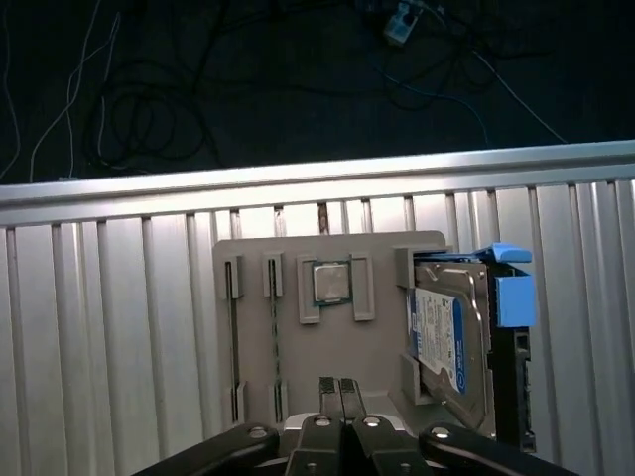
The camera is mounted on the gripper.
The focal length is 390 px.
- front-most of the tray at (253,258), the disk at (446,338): The disk.
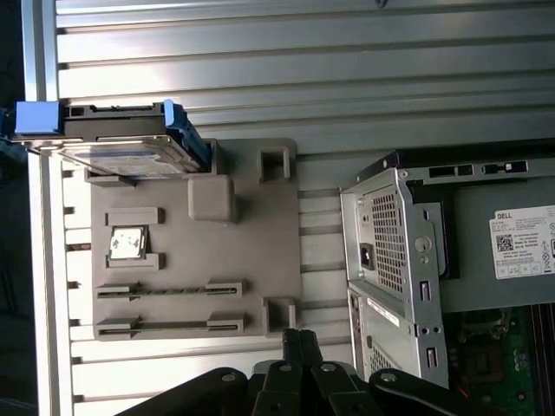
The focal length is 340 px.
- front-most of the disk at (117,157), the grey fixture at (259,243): The disk.
